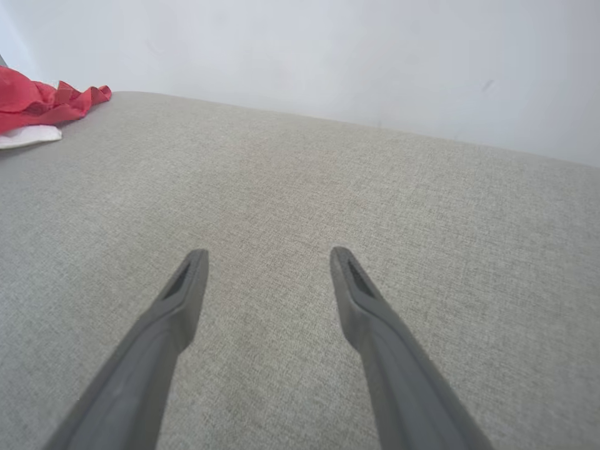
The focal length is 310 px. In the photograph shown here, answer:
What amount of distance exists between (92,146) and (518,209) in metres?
0.383

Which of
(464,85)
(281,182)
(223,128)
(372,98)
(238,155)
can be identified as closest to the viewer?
(281,182)

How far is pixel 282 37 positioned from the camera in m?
0.460

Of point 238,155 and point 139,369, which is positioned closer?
point 139,369

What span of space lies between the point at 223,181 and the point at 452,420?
8.52 inches

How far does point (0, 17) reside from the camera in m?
0.790

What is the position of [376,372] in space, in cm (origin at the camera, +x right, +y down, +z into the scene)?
(1.8, 3.5, 7.2)

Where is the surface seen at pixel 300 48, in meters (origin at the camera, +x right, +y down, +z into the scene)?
(0.001, -0.253, 0.457)

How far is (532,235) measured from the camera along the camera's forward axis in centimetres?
18.2

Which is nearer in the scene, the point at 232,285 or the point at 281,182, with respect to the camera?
the point at 232,285

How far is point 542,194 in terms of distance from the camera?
214 millimetres

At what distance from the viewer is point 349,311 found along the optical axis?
91 mm

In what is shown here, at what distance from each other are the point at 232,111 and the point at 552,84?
350 mm

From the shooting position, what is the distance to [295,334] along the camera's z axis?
0.143 meters

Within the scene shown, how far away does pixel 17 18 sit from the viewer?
75.9cm

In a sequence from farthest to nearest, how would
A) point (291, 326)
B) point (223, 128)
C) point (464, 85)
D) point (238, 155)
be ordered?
point (464, 85) → point (223, 128) → point (238, 155) → point (291, 326)

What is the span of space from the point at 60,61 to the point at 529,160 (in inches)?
40.73

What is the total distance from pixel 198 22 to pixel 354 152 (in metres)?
0.423

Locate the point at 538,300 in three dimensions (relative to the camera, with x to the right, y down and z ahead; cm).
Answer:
(11.5, 3.7, 15.0)

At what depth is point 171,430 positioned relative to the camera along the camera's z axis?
0.385 ft

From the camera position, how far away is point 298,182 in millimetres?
234

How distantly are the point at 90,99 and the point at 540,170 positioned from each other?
0.513m

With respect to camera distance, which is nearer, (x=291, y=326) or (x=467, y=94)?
(x=291, y=326)
